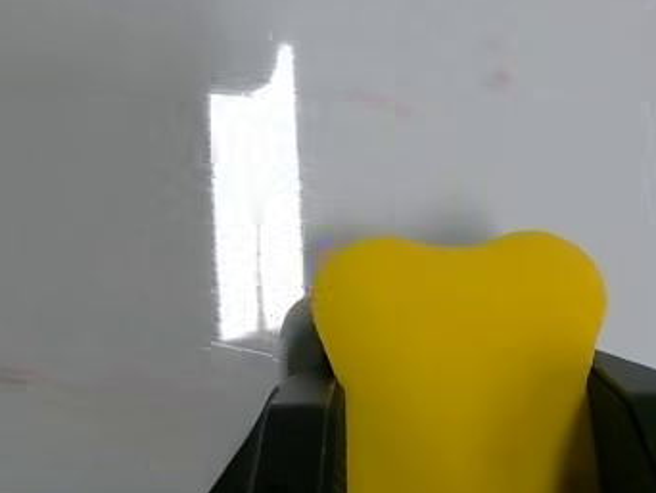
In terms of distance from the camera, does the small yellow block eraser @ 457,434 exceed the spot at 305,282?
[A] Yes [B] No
[B] No
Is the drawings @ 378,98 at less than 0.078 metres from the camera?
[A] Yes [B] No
[B] No
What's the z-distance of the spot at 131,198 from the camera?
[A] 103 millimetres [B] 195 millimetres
[A] 103 millimetres
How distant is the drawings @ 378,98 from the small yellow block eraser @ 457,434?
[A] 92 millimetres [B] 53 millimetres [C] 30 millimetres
[B] 53 millimetres
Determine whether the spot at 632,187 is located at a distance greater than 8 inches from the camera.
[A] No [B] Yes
[A] No
